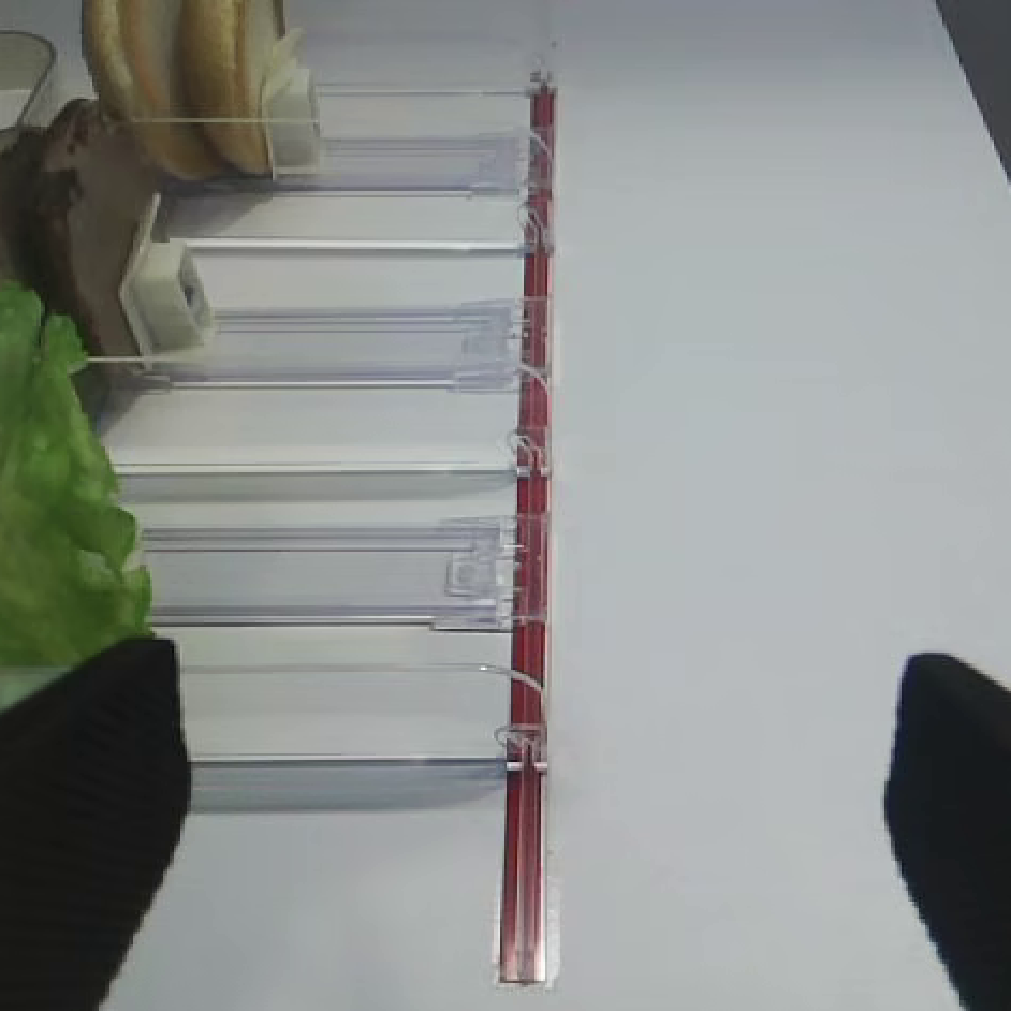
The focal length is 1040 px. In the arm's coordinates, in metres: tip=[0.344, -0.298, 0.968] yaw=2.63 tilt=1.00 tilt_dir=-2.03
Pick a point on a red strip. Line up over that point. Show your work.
Red strip: at (531, 539)
Where the gripper would land: (599, 984)
Gap right in the picture ~ -0.019 m
Gap up in the picture ~ 0.132 m
Picture right, in the arm's axes = (cos(yaw), sin(yaw)) = (cos(2.63), sin(2.63)) = (-0.872, 0.490)
Picture up, in the arm's axes = (-sin(yaw), cos(yaw)) = (-0.490, -0.872)
Move = gap right * picture right + gap up * picture up = -0.019 * (-0.872, 0.490) + 0.132 * (-0.490, -0.872) = (-0.048, -0.124) m
New position = tip + move = (0.344, -0.298) + (-0.048, -0.124) = (0.296, -0.422) m
Length of the move = sqrt((-0.048)**2 + (-0.124)**2) = 0.133 m
Lined up already (within 0.02 m)? 0.133 >= 0.02, so no
